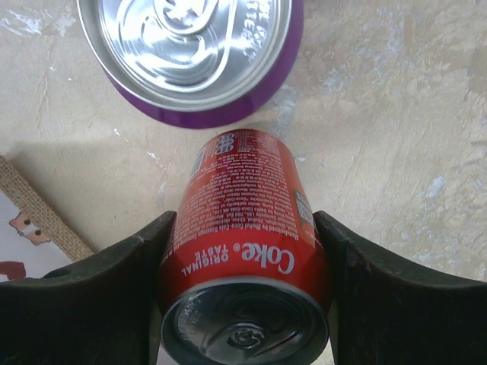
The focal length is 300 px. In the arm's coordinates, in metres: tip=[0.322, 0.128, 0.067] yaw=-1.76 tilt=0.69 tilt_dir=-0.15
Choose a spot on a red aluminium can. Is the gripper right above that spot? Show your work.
Red aluminium can: at (244, 281)
Going straight down, the gripper lands at: (246, 218)
Gap right in the picture ≈ 0.002 m
Gap up in the picture ≈ -0.001 m
Picture right, in the arm's axes = (cos(yaw), sin(yaw)) = (cos(-1.76), sin(-1.76)) = (-0.188, -0.982)
Picture up, in the arm's axes = (-sin(yaw), cos(yaw)) = (0.982, -0.188)
Move = gap right × picture right + gap up × picture up = 0.002 × (-0.188, -0.982) + (-0.001) × (0.982, -0.188) = (-0.001, -0.002) m
Target = tip + move = (0.322, 0.128) + (-0.001, -0.002) = (0.321, 0.126) m
Distance to move = √((-0.001)² + (-0.002)²) = 0.002 m
Lined up (within 0.02 m)? 0.002 < 0.02, so yes
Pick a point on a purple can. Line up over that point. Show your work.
Purple can: at (196, 64)
Going straight down, the gripper lands at: (246, 218)
Gap right in the picture ≈ -0.009 m
Gap up in the picture ≈ 0.061 m
Picture right, in the arm's axes = (cos(yaw), sin(yaw)) = (cos(-1.76), sin(-1.76)) = (-0.188, -0.982)
Picture up, in the arm's axes = (-sin(yaw), cos(yaw)) = (0.982, -0.188)
Move = gap right × picture right + gap up × picture up = -0.009 × (-0.188, -0.982) + 0.061 × (0.982, -0.188) = (0.062, -0.003) m
Target = tip + move = (0.322, 0.128) + (0.062, -0.003) = (0.384, 0.125) m
Distance to move = √(0.062² + (-0.003)²) = 0.062 m
Lined up to begin with (within 0.02 m)? 0.062 ≥ 0.02, so no
